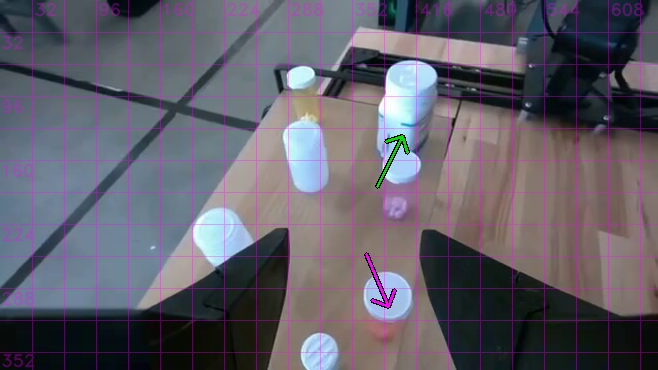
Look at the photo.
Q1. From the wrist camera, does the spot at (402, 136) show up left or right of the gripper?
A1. In this image, the spot at (402, 136) sits on the gripper's right.

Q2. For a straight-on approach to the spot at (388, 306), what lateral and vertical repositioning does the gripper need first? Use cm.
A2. For a straight-on approach to the spot at (388, 306), shift the end effector 2.1 centimetres to the right and 6.7 centimetres down.

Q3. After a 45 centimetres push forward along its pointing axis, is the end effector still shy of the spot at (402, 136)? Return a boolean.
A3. False

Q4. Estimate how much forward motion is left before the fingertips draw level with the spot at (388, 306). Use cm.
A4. The spot at (388, 306) lies ahead of the gripper tips, along the gripper axis, by 5.1 centimetres.

